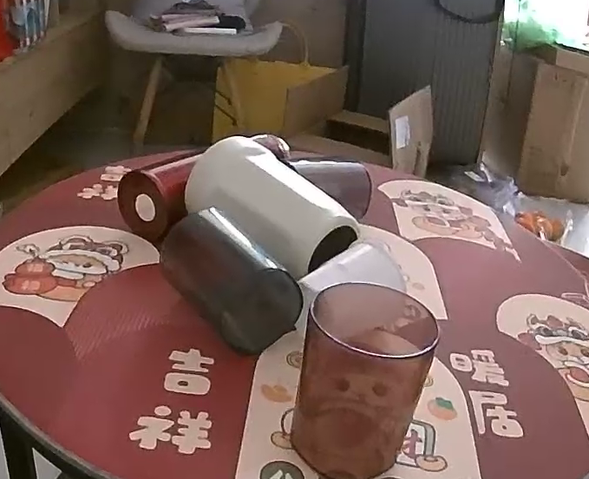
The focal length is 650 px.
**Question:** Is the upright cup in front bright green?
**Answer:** No, it's a translucent reddish brown.

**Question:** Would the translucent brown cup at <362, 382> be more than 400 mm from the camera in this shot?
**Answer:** nope

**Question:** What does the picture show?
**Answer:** Several cups and bottle-like containers, most lying on their sides, sit on a round, decorated table with a chair and cardboard boxes behind it.

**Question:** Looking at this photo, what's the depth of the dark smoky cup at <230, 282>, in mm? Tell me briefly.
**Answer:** Looks like 404 mm.

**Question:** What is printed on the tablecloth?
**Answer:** Cartoon characters and Chinese characters

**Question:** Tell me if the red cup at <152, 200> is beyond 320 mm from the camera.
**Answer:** yep

